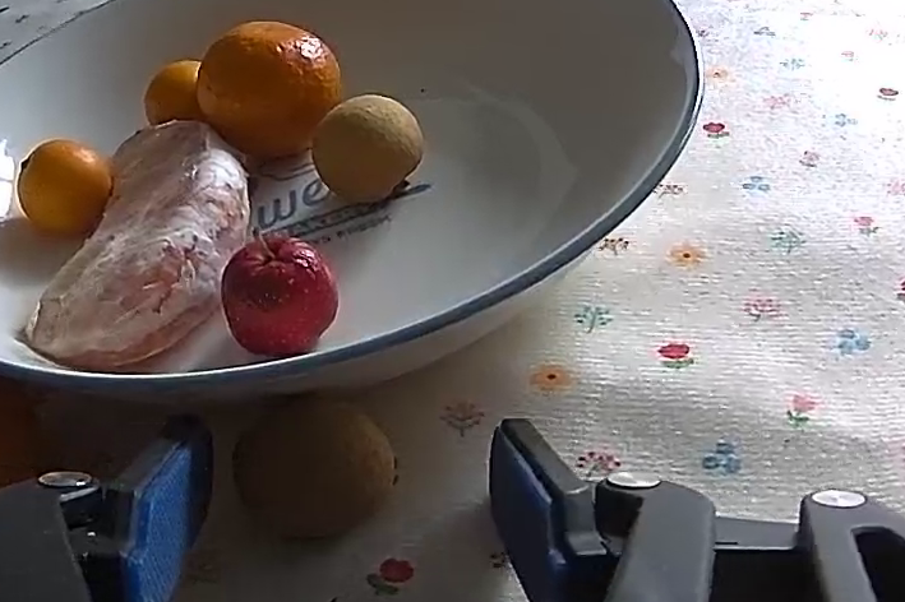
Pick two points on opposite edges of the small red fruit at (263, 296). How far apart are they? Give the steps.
Actual size: about 2.3 cm
Opposite edges: (222, 300), (336, 290)
Apparent size = sqrt((336 - 222)^2 + (300 - 290)^2) = 114 px
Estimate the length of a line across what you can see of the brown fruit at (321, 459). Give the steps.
Actual size: about 2.7 cm
Opposite edges: (251, 514), (372, 421)
Apparent size = sqrt((372 - 251)^2 + (514 - 421)^2) = 153 px
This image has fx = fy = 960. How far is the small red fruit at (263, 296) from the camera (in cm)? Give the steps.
Depth = focal length * actual size / apparent size = 960 * 2.3 / 114 = 19.4 cm
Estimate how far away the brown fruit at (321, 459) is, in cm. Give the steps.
Depth = focal length * actual size / apparent size = 960 * 2.7 / 153 = 16.9 cm
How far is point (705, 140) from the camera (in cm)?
23.9
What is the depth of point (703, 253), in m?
0.203
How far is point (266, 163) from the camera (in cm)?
25.7
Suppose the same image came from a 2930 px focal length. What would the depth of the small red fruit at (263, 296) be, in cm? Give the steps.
Depth = focal length * actual size / apparent size = 2930 * 2.3 / 114 = 59.1 cm
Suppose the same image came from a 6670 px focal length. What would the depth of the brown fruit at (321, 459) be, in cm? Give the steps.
Depth = focal length * actual size / apparent size = 6670 * 2.7 / 153 = 117.7 cm
